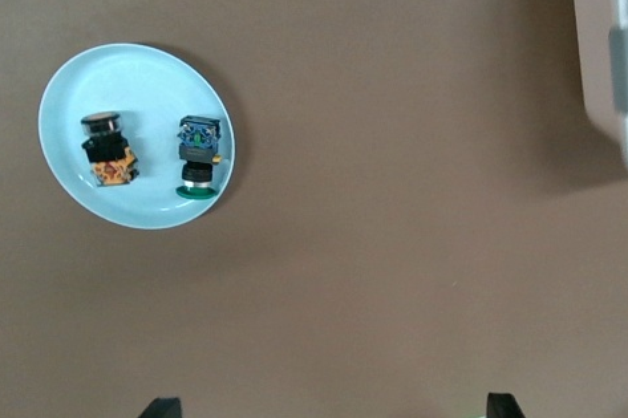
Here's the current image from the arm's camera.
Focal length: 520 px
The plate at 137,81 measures 18.3 centimeters across.
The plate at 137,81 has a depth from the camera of 49.4 centimeters.
